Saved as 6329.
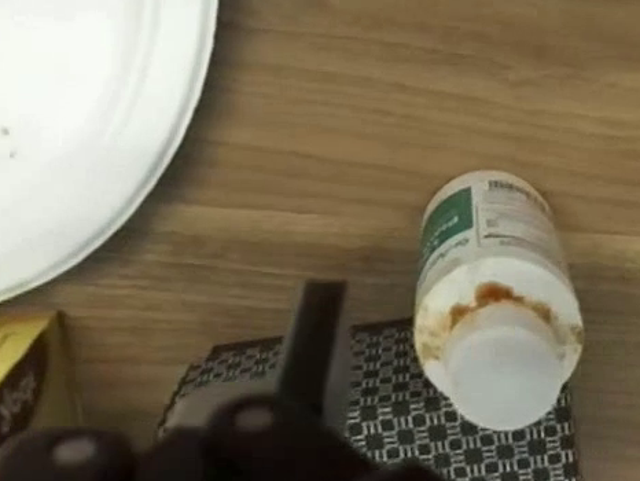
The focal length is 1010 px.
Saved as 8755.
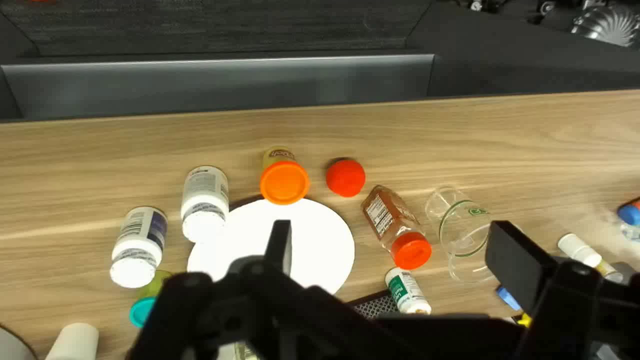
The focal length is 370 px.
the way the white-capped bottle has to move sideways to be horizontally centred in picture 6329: left.
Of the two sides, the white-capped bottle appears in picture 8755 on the left.
